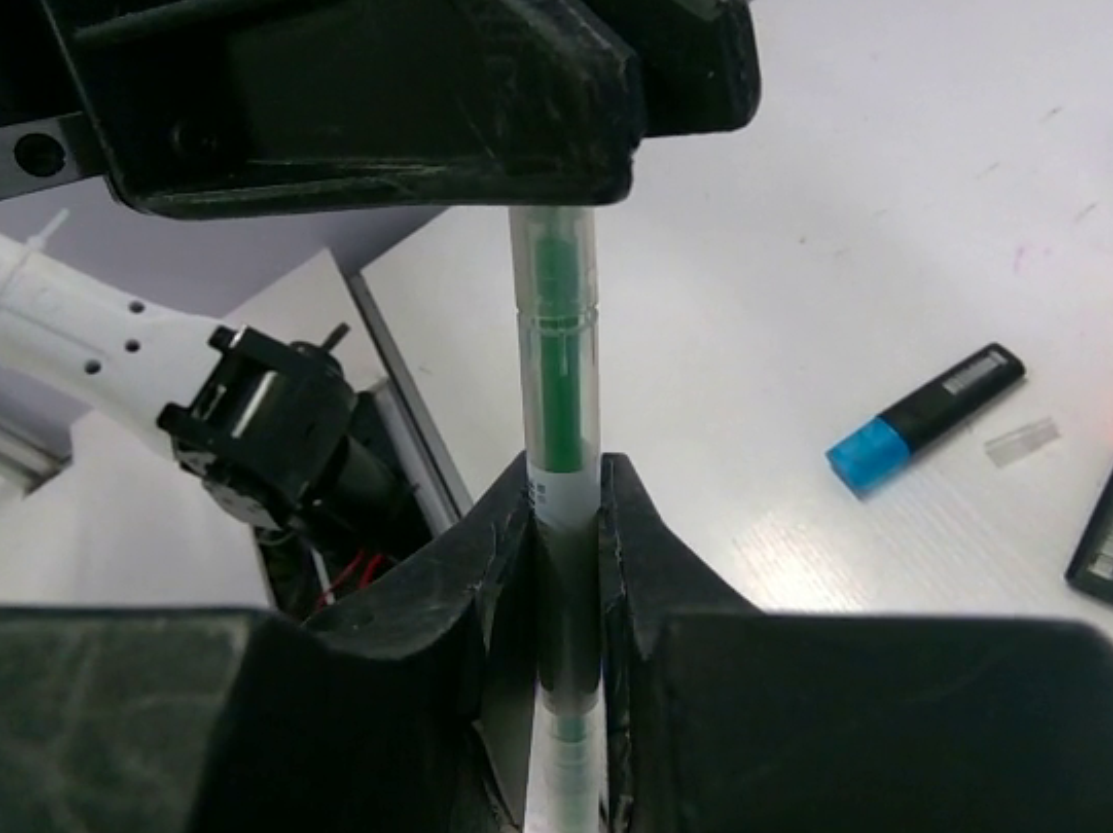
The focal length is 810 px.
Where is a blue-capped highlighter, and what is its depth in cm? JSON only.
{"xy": [881, 447], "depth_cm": 39.3}
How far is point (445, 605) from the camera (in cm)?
7.9
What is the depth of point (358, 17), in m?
0.087
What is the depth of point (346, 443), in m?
0.452
